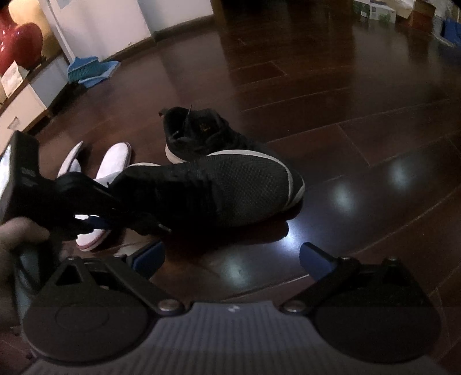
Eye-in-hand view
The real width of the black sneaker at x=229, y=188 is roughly 0.087 m.
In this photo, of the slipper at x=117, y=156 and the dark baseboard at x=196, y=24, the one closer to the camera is the slipper.
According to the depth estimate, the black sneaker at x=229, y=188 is 0.251 m from the camera.
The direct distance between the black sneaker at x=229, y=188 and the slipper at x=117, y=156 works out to 0.318 m.
